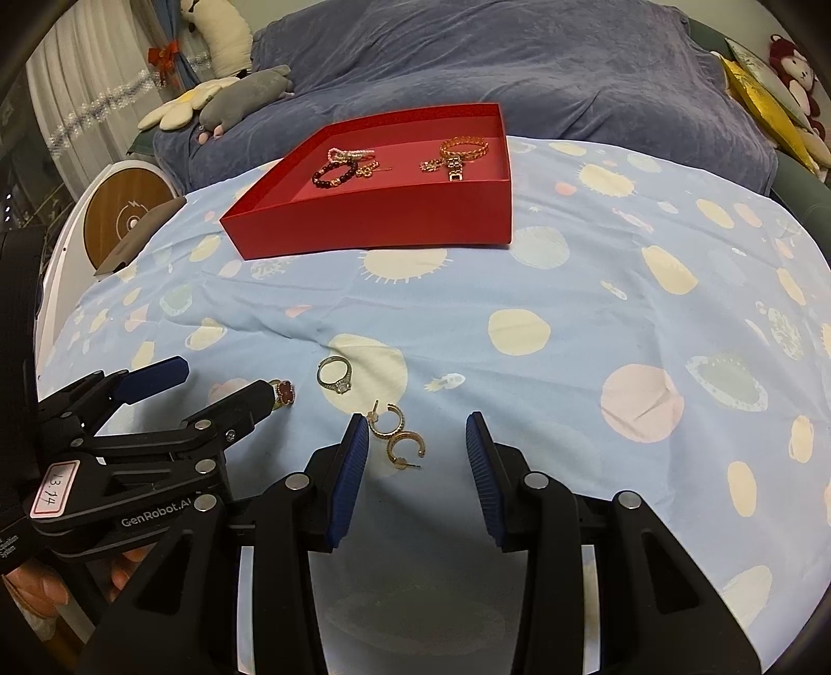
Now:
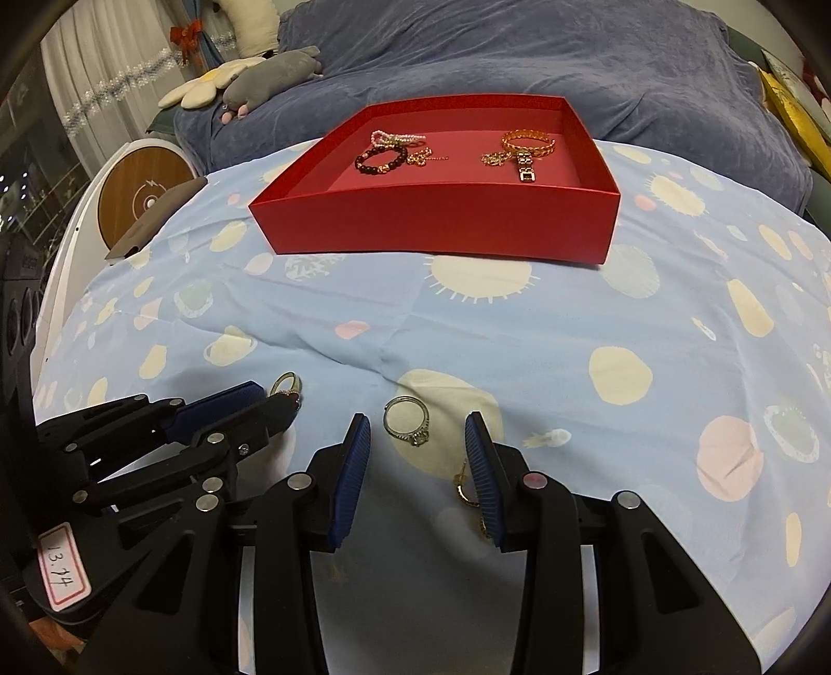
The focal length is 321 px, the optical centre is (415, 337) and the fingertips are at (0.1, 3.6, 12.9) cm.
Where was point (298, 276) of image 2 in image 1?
[261, 275]
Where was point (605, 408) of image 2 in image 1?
[502, 358]
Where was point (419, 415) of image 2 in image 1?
[344, 369]
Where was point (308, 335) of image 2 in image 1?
[266, 318]
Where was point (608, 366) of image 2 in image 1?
[507, 324]
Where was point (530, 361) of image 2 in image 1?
[435, 324]
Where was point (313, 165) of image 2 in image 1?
[277, 181]
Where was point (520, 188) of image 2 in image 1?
[443, 187]
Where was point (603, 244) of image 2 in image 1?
[505, 225]
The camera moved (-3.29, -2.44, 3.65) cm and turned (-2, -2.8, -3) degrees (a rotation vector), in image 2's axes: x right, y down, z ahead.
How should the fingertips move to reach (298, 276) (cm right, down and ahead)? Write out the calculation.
Match in image 1: (261, 275)
Lens distortion: too large to triangulate
Depth: about 21.3 cm
Right of the camera: about -8.3 cm
Down from the camera: about -4.3 cm
From the fingertips = (right, down, depth) - fingertips = (-8.3, -4.3, 21.3) - (0.1, 3.6, 12.9) = (-8.4, -7.9, 8.4) cm
Would the fingertips close on that exact spot? no
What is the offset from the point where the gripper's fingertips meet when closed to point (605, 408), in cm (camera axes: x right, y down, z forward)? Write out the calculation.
Match in image 1: (502, 358)
Lens distortion: too large to triangulate
Depth: about 12.3 cm
Right of the camera: about 8.5 cm
Down from the camera: about 3.2 cm
From the fingertips = (right, down, depth) - fingertips = (8.5, 3.2, 12.3) - (0.1, 3.6, 12.9) = (8.4, -0.4, -0.6) cm
Would the fingertips close on that exact spot? no
